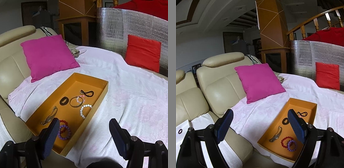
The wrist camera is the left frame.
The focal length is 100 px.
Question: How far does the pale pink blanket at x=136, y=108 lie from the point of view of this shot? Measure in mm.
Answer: 382

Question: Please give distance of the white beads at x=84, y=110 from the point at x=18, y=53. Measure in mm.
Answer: 712

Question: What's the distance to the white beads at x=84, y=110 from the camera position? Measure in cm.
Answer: 39.4

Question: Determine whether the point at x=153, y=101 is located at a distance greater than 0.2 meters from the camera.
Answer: yep

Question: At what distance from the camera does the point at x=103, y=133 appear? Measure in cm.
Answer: 31.2

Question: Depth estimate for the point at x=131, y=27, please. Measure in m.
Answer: 0.888

